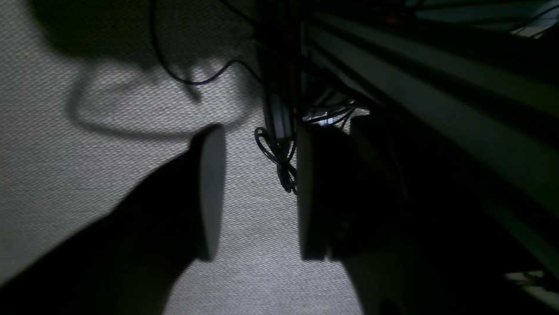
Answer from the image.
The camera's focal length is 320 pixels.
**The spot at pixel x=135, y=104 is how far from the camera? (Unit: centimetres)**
Estimated at 60.0 centimetres.

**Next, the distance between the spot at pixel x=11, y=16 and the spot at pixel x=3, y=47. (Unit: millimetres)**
Roughly 57 millimetres in a straight line.

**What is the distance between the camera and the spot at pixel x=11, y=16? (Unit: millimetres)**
Close to 527 millimetres.

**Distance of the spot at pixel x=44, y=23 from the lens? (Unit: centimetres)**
Depth: 53.5 centimetres.

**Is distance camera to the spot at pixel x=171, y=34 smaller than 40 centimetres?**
no

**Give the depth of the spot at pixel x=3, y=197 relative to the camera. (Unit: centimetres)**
The camera is 66.8 centimetres from the spot at pixel x=3, y=197.

